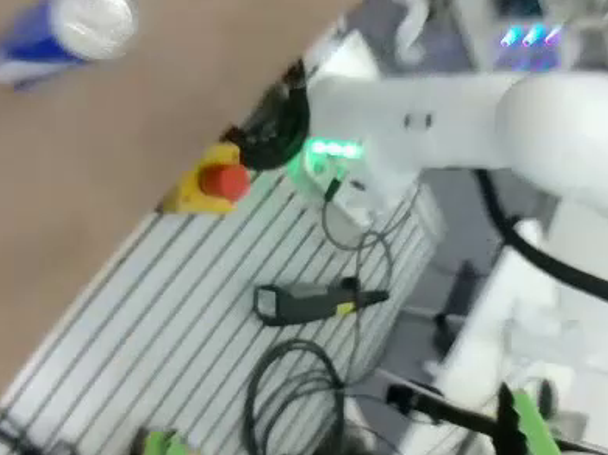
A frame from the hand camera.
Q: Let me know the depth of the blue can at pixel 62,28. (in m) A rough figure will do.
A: 0.25 m.
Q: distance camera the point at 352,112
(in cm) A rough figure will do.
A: 69 cm.
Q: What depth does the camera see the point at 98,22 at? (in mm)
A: 265 mm.
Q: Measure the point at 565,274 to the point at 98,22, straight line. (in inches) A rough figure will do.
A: 18 in.
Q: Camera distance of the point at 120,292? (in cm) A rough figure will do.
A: 58 cm.
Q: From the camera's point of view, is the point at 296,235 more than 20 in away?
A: Yes.
